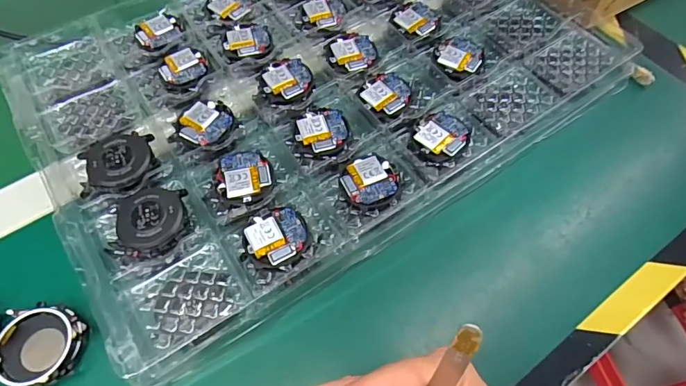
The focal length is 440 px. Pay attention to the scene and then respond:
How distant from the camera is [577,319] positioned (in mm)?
283

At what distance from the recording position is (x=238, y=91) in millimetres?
359

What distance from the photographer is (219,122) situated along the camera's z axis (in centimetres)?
33.1

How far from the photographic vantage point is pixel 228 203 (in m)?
0.302

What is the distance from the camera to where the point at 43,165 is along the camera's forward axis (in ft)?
1.036

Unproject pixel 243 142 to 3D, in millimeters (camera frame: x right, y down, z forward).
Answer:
(-74, -38, 327)

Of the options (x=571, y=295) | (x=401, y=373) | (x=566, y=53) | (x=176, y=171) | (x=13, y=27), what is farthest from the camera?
(x=13, y=27)

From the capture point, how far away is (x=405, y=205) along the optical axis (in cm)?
30.6

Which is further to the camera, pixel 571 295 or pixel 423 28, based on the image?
pixel 423 28

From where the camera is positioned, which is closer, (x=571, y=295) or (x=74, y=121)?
(x=571, y=295)

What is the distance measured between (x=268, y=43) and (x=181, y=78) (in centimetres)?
7.9

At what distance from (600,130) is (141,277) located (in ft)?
1.195

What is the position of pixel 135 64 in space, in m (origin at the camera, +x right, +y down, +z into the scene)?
(-0.176, -0.109, 0.372)

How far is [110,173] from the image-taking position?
11.89 inches

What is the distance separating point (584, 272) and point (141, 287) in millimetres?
291

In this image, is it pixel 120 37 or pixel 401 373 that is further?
pixel 120 37

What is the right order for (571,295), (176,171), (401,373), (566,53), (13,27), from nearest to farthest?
1. (401,373)
2. (571,295)
3. (176,171)
4. (566,53)
5. (13,27)

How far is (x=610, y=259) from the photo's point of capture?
0.988 feet

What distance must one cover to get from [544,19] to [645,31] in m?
0.096

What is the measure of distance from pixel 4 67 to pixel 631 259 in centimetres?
50.0

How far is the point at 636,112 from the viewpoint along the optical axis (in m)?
0.369

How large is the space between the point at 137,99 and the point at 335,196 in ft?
0.605

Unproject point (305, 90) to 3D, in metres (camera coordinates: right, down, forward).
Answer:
(-0.031, -0.083, 0.354)
